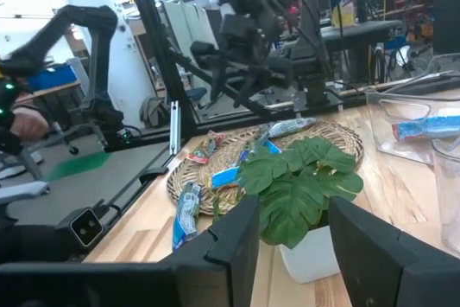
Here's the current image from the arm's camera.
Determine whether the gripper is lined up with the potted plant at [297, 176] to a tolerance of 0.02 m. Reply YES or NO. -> NO.
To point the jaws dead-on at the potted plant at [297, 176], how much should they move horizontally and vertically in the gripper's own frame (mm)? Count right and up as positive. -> 11, -34
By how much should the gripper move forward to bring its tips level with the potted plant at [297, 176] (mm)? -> 101
